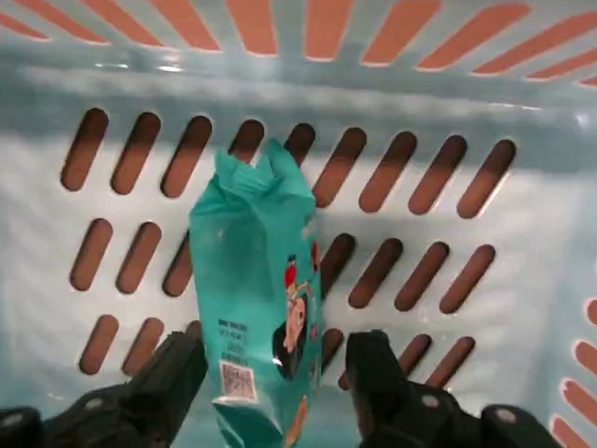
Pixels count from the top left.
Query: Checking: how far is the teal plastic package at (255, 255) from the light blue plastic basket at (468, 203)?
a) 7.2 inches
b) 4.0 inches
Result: b)
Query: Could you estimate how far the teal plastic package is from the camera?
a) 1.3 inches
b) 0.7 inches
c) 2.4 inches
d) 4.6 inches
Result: d)
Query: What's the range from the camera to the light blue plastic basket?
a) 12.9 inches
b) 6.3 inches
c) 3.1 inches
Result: b)
